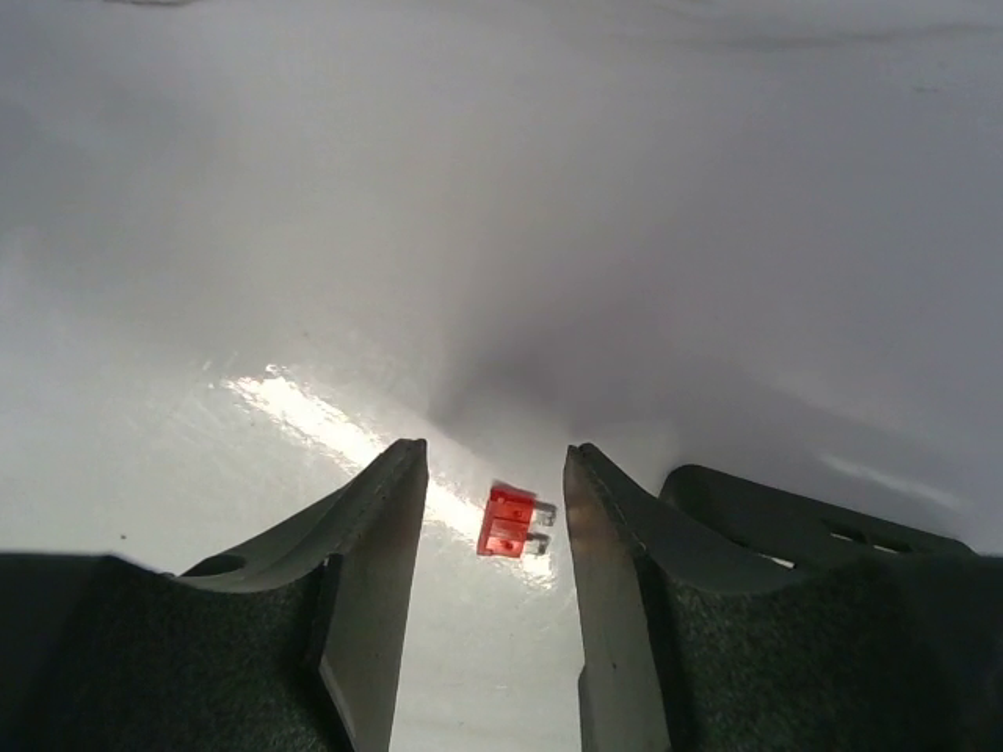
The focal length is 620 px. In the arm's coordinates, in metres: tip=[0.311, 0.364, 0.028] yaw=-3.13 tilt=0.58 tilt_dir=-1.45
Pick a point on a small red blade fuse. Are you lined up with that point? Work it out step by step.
Small red blade fuse: pixel (513, 513)
Where the gripper would land: (488, 432)
Offset right in the picture: about 0.006 m
Offset up in the picture: about -0.024 m
Picture right, in the arm's axes = (cos(yaw), sin(yaw)) = (cos(-3.13), sin(-3.13)) = (-1.000, -0.012)
Picture up, in the arm's axes = (-sin(yaw), cos(yaw)) = (0.012, -1.000)
Move = offset right * picture right + offset up * picture up = 0.006 * (-1.000, -0.012) + (-0.024) * (0.012, -1.000) = (-0.006, 0.024) m
New position = tip + move = (0.311, 0.364) + (-0.006, 0.024) = (0.305, 0.388) m
Distance to move = sqrt((-0.006)^2 + 0.024^2) = 0.025 m
Lined up (within 0.02 m)? 0.025 >= 0.02, so no
